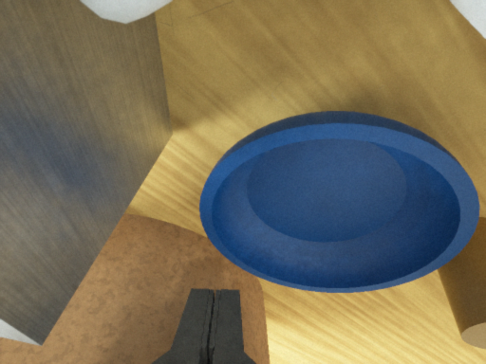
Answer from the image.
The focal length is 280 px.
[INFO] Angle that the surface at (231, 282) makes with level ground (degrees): 77
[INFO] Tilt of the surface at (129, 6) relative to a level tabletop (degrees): 58
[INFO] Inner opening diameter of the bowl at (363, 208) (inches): 3.3
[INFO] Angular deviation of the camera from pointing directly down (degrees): 45
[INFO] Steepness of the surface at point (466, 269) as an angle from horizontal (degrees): 90
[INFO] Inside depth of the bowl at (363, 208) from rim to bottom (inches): 0.7
